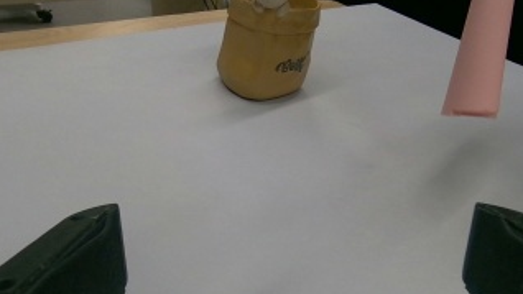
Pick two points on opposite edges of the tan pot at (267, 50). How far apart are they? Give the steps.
Real size ≈ 7.7 cm
Edges: (223, 37), (310, 55)
Size in the image = √((310 − 223)² + (55 − 37)²) = 89 px
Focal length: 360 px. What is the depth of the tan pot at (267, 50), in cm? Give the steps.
Distance from the camera = focal length × real size / size in the image = 360 × 7.7 / 89 = 31.1 cm
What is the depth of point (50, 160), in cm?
22.9
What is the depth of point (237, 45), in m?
0.297
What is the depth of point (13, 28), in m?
1.641
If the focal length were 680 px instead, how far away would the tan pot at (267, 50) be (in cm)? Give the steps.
Distance from the camera = focal length × real size / size in the image = 680 × 7.7 / 89 = 58.8 cm
